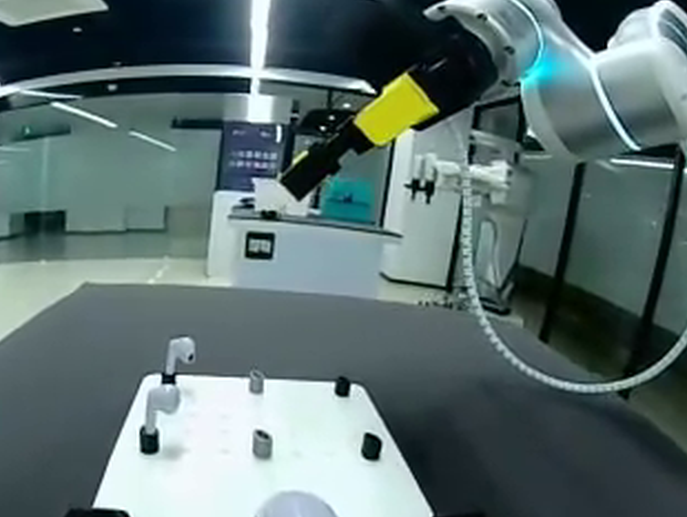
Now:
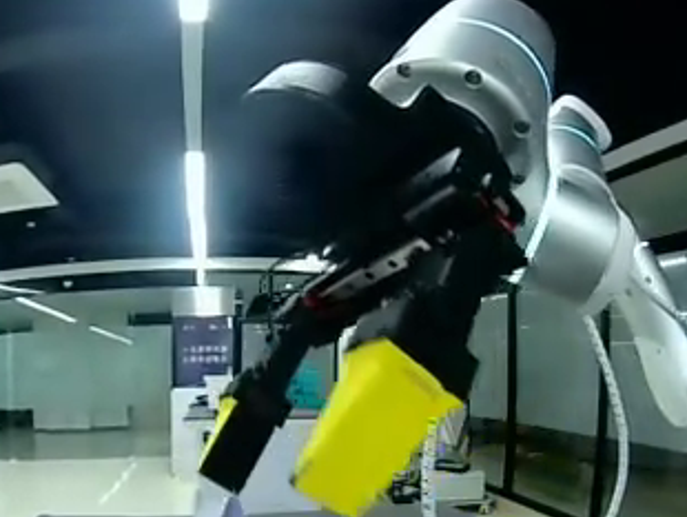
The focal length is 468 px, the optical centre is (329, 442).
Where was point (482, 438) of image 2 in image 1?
[524, 290]
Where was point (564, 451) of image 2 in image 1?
[606, 325]
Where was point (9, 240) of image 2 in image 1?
[51, 47]
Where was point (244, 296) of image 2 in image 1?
[300, 109]
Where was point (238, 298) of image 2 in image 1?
[293, 110]
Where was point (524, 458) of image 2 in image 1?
[564, 319]
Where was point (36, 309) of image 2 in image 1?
[75, 114]
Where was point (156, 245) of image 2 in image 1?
[211, 51]
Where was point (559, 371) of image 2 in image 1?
[616, 243]
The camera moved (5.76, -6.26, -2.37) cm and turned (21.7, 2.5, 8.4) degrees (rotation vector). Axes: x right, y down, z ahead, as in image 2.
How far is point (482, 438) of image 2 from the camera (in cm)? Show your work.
Same point in image 1: (524, 290)
Lens distortion: too large to triangulate
Depth by eye ≈ 386.3 cm
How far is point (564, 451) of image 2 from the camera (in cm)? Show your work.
Same point in image 1: (606, 325)
Lens distortion: too large to triangulate
Depth by eye ≈ 294.0 cm
